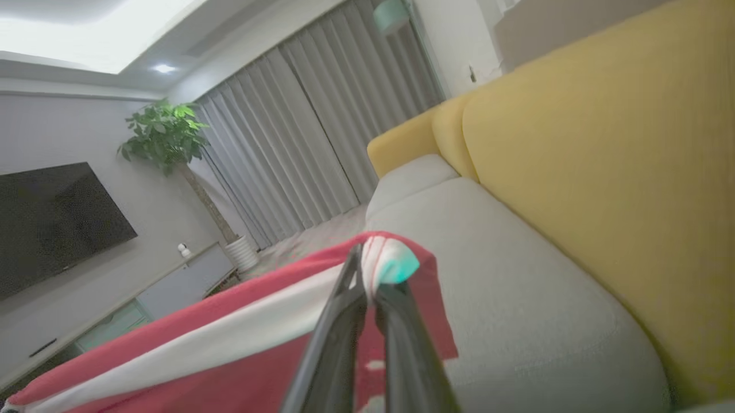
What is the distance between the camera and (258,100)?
3.476 m

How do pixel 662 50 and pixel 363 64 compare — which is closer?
pixel 662 50

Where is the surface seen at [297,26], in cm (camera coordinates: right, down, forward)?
(-76.8, -223.6, 306.8)

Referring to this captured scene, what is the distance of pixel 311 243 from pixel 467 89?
2095 mm

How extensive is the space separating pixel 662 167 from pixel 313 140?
3.637m

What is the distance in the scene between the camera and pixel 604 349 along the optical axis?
376 millimetres

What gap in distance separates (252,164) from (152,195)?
1.256 m

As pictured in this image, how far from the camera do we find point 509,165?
79.8 centimetres

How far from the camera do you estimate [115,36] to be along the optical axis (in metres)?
2.334

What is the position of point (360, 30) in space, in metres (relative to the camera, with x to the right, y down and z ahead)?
(-0.074, -2.270, 3.188)

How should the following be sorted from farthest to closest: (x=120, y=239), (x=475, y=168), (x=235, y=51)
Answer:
(x=235, y=51)
(x=120, y=239)
(x=475, y=168)

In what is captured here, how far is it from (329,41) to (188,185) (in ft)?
7.740

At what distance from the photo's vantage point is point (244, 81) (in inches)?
134.28

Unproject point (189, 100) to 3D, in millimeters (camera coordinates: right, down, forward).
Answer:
(-2202, -1602, 3447)

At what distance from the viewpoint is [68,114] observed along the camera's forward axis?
2327mm

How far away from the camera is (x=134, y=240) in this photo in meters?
2.463

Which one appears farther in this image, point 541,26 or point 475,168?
point 475,168

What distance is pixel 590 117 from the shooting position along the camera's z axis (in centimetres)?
38.1

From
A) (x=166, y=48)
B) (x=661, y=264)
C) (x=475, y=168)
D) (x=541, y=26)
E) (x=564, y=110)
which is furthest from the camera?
(x=166, y=48)

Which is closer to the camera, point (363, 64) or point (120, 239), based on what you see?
point (120, 239)

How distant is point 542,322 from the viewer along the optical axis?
42.6cm

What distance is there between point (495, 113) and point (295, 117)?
3203 mm

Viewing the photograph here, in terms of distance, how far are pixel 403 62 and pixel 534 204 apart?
10.468 ft
